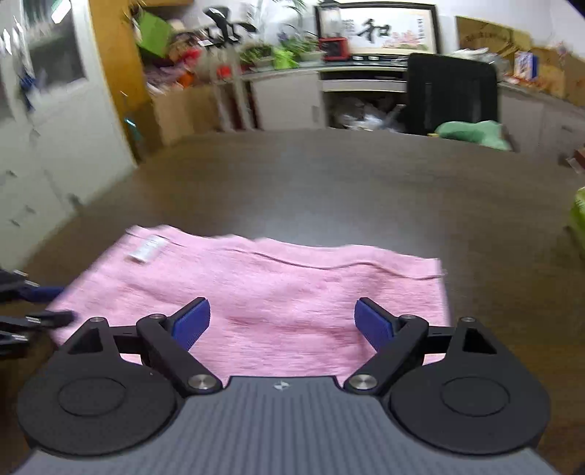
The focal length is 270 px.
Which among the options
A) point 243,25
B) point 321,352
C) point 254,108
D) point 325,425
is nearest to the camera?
point 325,425

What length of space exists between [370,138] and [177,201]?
1.097ft

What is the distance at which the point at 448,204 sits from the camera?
0.261 meters

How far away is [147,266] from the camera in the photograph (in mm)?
250

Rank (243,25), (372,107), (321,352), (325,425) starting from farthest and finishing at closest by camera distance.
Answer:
(372,107), (243,25), (321,352), (325,425)

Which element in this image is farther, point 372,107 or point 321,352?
point 372,107

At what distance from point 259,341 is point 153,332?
0.339 feet

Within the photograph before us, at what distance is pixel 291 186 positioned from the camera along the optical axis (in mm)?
337

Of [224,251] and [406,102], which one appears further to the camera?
[406,102]

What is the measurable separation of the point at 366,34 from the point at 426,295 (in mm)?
1998

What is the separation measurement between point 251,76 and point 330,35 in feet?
2.057

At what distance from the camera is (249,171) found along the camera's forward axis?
394 mm

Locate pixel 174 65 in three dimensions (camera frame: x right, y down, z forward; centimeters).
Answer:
(-89.9, -141.7, 175.6)

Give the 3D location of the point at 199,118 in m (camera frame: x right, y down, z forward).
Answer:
(-0.563, -0.800, 1.625)

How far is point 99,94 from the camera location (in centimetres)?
93.0

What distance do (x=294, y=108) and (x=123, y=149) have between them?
989mm

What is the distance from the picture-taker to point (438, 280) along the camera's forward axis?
0.587ft

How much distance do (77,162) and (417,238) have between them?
1.312 m

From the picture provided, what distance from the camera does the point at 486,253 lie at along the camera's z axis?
0.649 ft

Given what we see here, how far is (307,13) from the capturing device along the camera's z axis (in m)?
1.474

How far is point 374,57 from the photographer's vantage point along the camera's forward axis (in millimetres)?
1410

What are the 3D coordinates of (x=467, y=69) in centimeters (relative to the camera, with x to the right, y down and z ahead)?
(79.7, -74.1, 80.7)

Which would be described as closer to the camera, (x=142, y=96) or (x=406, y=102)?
(x=406, y=102)
